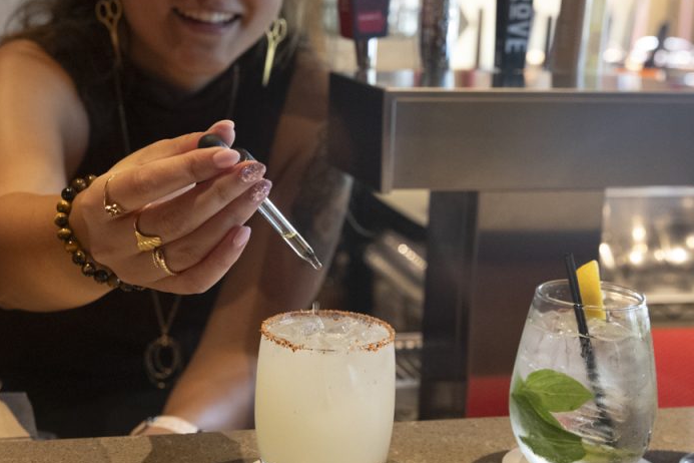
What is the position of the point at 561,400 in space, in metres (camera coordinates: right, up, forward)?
(0.15, -0.12, 0.81)

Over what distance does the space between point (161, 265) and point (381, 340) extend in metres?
0.17

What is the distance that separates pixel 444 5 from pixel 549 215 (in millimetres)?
259

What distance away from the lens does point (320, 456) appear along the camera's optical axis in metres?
0.78

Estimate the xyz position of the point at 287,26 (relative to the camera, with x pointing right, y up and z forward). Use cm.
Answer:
(-8, 28, 158)

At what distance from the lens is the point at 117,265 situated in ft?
2.83

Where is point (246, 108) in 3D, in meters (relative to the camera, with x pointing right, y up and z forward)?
(-0.13, 0.17, 1.54)

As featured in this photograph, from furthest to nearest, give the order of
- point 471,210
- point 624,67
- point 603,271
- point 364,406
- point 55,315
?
point 624,67, point 603,271, point 55,315, point 471,210, point 364,406

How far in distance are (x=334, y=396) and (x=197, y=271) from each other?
5.6 inches

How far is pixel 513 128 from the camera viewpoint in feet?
3.74

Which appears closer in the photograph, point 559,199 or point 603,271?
point 559,199

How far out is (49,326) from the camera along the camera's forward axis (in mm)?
1502

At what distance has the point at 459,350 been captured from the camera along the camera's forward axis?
1.29 meters

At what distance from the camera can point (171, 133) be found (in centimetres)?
151

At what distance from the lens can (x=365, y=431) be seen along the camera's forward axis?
785 mm

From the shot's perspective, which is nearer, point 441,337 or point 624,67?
point 441,337

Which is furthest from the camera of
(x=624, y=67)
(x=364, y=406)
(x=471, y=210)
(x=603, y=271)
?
(x=624, y=67)

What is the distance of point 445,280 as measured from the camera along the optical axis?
1318 millimetres

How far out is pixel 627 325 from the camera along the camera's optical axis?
82 centimetres

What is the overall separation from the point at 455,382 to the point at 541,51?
505 cm

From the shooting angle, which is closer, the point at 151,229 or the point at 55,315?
the point at 151,229

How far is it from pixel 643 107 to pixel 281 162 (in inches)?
19.5

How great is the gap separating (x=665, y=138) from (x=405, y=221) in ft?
2.98
